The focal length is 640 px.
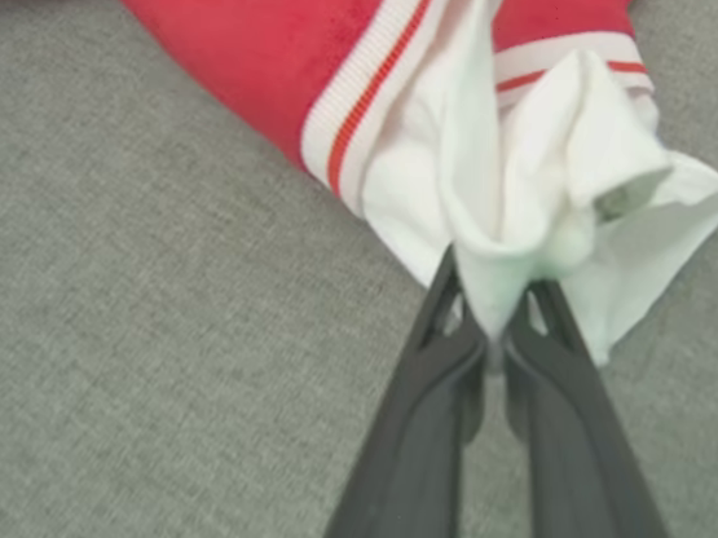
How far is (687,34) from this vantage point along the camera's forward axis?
7.38 inches

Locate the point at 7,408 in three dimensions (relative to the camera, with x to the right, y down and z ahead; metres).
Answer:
(-0.081, 0.032, 0.167)

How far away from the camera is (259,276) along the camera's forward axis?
0.169 meters

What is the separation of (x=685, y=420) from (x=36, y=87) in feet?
0.660

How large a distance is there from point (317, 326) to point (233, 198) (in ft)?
0.142

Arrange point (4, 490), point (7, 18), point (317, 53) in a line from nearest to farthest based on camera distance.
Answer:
1. point (317, 53)
2. point (4, 490)
3. point (7, 18)

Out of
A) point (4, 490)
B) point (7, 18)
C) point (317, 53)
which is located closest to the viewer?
point (317, 53)

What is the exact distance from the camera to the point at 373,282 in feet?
0.540

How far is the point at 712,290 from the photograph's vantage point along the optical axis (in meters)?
0.154

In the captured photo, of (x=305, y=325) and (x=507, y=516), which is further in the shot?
(x=305, y=325)

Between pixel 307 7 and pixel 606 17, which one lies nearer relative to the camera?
pixel 307 7

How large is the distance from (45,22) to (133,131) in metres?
0.054

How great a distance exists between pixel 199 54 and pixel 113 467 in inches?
3.87

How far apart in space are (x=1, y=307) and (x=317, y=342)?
3.12 inches

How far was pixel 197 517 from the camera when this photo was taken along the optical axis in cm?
15.2

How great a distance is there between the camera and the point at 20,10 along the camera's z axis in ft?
0.698

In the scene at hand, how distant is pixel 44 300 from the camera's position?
17.5cm

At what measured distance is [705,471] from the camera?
13.9cm

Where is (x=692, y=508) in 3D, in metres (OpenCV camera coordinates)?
(0.076, 0.056, 0.137)

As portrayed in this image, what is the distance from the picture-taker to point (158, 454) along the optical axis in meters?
0.158

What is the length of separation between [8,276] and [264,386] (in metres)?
0.073

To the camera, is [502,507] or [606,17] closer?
[502,507]

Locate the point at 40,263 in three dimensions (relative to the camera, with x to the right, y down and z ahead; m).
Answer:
(-0.080, -0.002, 0.179)
